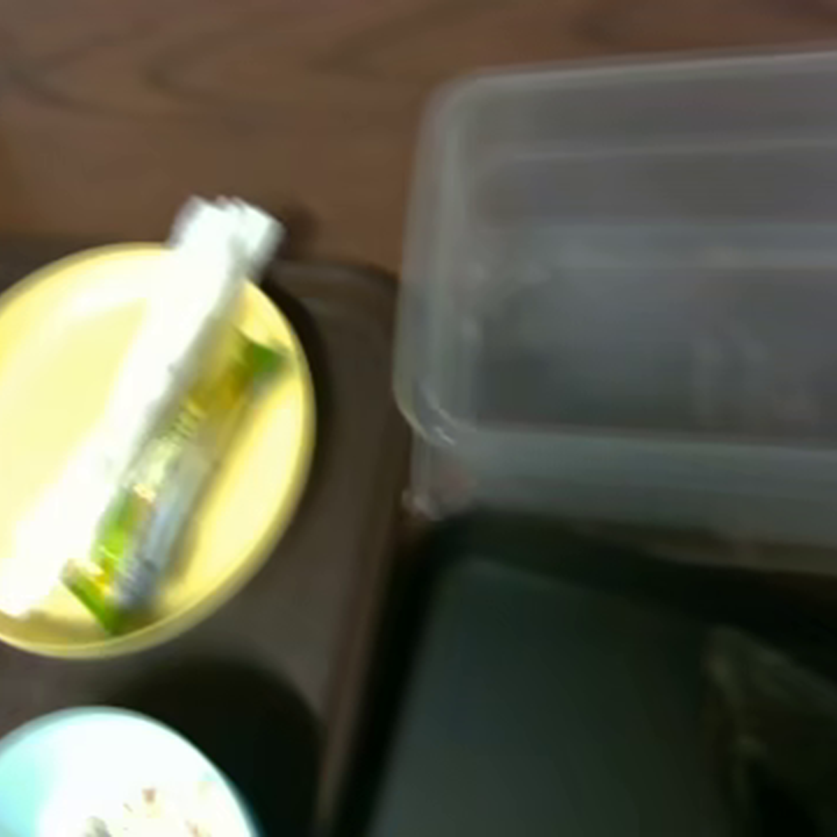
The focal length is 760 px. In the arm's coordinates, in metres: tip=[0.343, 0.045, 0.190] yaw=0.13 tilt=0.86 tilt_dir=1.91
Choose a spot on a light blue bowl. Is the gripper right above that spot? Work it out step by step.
Light blue bowl: at (91, 754)
Spot straight below the gripper: (448, 723)
Error right in the picture ≈ -0.128 m
Error up in the picture ≈ -0.012 m
Picture right, in the arm's axes = (cos(yaw), sin(yaw)) = (cos(0.13), sin(0.13)) = (0.992, 0.130)
Picture up, in the arm's axes = (-sin(yaw), cos(yaw)) = (-0.130, 0.992)
Move = error right × picture right + error up × picture up = -0.128 × (0.992, 0.130) + (-0.012) × (-0.130, 0.992) = (-0.125, -0.029) m
New position = tip + move = (0.343, 0.045) + (-0.125, -0.029) = (0.218, 0.016) m
Length of the move = √((-0.125)² + (-0.029)²) = 0.128 m
Lined up (within 0.02 m)? 0.128 ≥ 0.02, so no
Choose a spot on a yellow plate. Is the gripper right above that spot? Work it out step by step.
Yellow plate: at (15, 396)
Spot straight below the gripper: (448, 723)
Error right in the picture ≈ -0.200 m
Error up in the picture ≈ 0.146 m
Picture right, in the arm's axes = (cos(yaw), sin(yaw)) = (cos(0.13), sin(0.13)) = (0.992, 0.130)
Picture up, in the arm's axes = (-sin(yaw), cos(yaw)) = (-0.130, 0.992)
Move = error right × picture right + error up × picture up = -0.200 × (0.992, 0.130) + 0.146 × (-0.130, 0.992) = (-0.217, 0.119) m
New position = tip + move = (0.343, 0.045) + (-0.217, 0.119) = (0.126, 0.164) m
Length of the move = √((-0.217)² + 0.119²) = 0.247 m
Lined up (within 0.02 m)? 0.247 ≥ 0.02, so no
